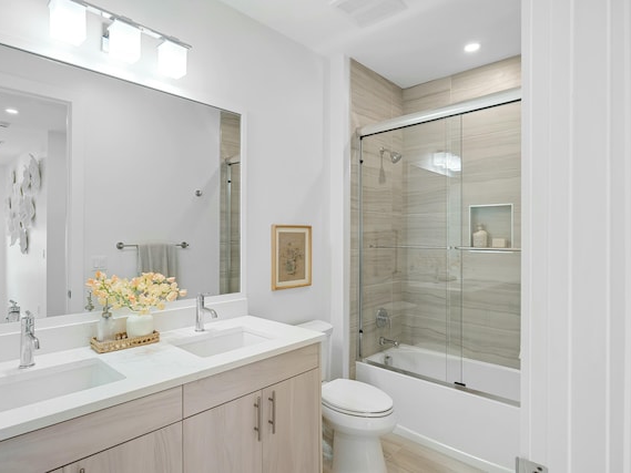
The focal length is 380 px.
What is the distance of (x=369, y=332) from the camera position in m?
2.82

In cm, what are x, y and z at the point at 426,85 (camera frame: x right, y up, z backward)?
(91, 125, -317)

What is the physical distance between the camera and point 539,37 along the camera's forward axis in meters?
0.54

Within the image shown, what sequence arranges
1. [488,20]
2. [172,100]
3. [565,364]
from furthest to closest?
[488,20]
[172,100]
[565,364]

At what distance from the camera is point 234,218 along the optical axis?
2092mm

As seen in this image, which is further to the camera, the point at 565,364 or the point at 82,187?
the point at 82,187

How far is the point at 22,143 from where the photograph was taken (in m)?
1.45

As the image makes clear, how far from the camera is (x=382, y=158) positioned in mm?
2804

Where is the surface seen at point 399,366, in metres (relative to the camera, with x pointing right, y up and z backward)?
(0.61, -0.94, -2.78)

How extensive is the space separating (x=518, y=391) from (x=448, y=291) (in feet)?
2.35

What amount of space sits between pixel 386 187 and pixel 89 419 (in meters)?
2.32

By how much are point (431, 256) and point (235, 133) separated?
1588 millimetres

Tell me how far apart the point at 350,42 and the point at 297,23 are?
41 centimetres

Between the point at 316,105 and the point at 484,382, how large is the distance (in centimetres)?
214

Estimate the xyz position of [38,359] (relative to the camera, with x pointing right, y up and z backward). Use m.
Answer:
(-1.02, -0.45, -1.36)

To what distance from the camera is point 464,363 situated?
8.29ft

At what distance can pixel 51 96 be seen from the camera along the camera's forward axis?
1.47 meters

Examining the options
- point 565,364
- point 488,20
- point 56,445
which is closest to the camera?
point 565,364

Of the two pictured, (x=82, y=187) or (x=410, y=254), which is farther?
(x=410, y=254)

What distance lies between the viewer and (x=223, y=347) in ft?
5.96

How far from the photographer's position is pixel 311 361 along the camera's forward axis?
1.73 m

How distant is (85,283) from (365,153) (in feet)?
6.45

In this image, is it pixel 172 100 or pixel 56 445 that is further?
pixel 172 100
